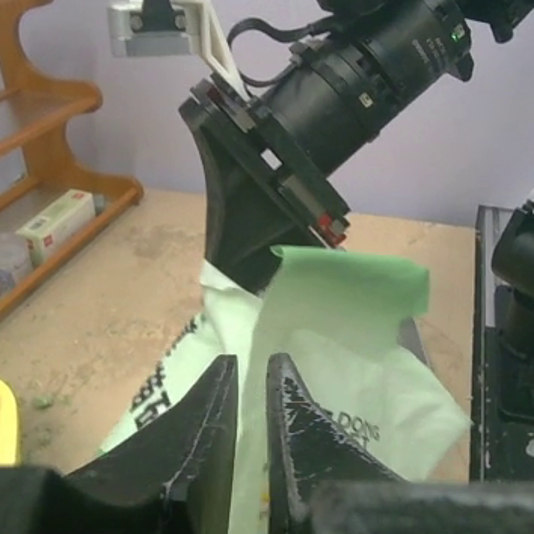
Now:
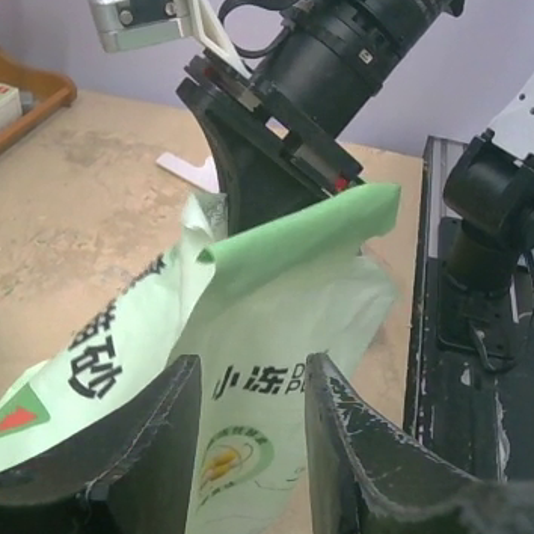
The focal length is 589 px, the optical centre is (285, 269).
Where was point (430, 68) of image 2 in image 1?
[473, 142]
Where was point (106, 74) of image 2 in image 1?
[169, 172]
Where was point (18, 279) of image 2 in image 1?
[94, 369]
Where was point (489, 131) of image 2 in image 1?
[530, 203]
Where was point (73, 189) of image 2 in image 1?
[142, 281]
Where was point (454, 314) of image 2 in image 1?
[515, 383]
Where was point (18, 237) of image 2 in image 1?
[94, 329]
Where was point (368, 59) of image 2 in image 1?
moved
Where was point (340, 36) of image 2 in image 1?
moved
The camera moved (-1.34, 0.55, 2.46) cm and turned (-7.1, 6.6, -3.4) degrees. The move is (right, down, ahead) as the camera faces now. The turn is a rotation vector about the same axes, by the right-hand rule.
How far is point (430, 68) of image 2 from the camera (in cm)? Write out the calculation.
Match in image 1: (473, 142)
Lens distortion: small
With the camera's turn undone = (473, 142) rotated by (7.1, -6.6, 3.4) degrees = (415, 78)
Parallax in x = 415 − 430 = -15 px
Pixels from centre = 415 − 285 = 130 px
Depth = (focal length × move right − pixels from centre × move ahead) ÷ parallax = (589 × (-1.34) − 130 × 2.46) ÷ (-15) = (-789.26 − 319.8) ÷ (-15) = -1109.06 ÷ (-15) = 73.9 cm
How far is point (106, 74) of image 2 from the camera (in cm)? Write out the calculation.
Match in image 1: (169, 172)
Lens distortion: small
With the camera's turn undone = (169, 172) rotated by (7.1, -6.6, 3.4) degrees = (100, 82)
Parallax in y = 82 − 74 = 8 px, too small to triangulate
Depth by eye ≈ 84.7 cm
